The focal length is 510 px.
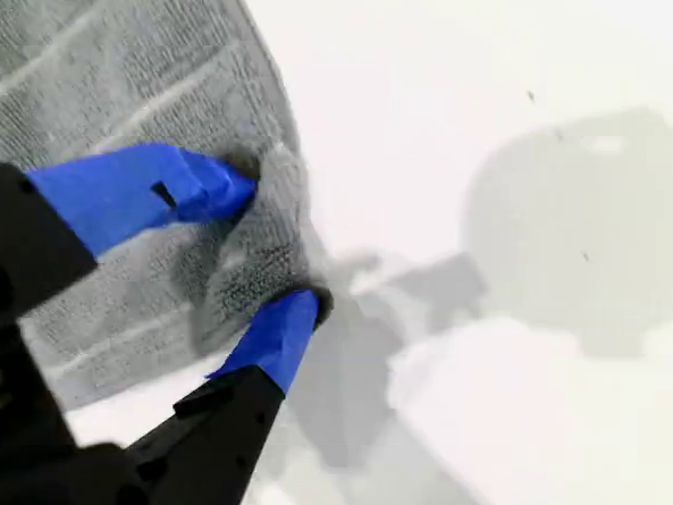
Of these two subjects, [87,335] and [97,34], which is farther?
[87,335]

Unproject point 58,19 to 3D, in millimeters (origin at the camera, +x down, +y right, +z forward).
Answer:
(-66, -79, 147)

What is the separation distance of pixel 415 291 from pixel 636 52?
7.6cm

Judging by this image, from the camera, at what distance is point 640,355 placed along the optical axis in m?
0.128

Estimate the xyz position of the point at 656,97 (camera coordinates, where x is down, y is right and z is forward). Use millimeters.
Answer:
(-33, 67, 106)

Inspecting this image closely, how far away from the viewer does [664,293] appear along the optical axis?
0.397ft

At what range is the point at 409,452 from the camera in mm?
166

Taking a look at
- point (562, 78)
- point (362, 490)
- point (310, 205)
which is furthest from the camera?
point (362, 490)

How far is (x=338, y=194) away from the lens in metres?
0.139

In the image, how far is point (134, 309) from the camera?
0.179 meters

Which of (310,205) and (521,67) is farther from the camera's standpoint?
(310,205)

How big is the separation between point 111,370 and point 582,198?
16.8 cm

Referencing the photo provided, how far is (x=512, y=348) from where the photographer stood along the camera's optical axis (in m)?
0.140

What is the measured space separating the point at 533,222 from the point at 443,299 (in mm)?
32

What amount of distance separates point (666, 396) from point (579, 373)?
2.1cm

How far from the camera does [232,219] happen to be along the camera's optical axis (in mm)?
154

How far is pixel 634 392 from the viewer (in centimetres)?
13.2

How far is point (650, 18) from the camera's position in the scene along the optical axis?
101mm

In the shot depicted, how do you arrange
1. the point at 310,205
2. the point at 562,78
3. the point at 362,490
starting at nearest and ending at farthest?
1. the point at 562,78
2. the point at 310,205
3. the point at 362,490

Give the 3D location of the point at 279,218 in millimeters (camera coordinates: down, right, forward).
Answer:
(-10, -16, 146)

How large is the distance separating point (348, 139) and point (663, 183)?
0.074 metres

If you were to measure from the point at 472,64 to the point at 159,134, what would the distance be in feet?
0.291
